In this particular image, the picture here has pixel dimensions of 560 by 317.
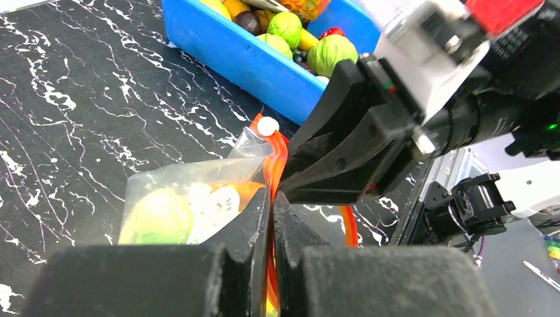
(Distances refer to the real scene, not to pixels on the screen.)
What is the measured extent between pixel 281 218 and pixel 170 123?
0.387 m

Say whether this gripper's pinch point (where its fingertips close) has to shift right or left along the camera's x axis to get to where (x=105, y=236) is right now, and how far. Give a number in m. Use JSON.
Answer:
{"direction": "left", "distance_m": 0.199}

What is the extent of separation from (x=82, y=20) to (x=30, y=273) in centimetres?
59.7

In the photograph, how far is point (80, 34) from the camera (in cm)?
46.5

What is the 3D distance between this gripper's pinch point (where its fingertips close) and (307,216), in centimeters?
31.6

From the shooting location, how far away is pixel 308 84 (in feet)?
1.430

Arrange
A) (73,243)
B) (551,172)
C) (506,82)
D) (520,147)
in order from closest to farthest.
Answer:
(506,82), (520,147), (73,243), (551,172)

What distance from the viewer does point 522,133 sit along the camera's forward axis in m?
0.218

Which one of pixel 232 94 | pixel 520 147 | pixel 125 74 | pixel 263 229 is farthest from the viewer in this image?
pixel 232 94

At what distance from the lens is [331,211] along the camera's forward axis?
1.554 feet

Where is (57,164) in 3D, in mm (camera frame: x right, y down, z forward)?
(-275, 4, 356)

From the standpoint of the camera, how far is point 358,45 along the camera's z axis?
633mm

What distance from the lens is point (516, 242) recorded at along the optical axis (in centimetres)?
60.8

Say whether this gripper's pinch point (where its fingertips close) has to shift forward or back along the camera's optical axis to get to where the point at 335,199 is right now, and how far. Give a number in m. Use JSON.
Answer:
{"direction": "forward", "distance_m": 0.077}

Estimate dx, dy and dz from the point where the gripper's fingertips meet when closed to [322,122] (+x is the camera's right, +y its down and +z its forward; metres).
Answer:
(0.035, -0.045, 0.047)

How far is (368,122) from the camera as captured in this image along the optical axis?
0.160 metres

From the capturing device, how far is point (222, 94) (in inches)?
20.15

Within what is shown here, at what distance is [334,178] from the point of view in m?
0.206

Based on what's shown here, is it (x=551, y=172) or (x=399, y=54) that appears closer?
(x=399, y=54)

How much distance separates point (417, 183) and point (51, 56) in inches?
26.94

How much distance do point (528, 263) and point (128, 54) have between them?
2.886 ft

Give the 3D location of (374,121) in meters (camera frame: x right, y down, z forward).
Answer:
(0.055, -0.022, 0.157)

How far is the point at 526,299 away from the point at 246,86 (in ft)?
2.180

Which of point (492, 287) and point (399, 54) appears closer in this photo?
point (399, 54)

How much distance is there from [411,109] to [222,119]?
0.367m

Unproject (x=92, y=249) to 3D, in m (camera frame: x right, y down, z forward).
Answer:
(-0.022, 0.011, 0.034)

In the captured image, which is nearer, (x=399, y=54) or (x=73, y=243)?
(x=399, y=54)
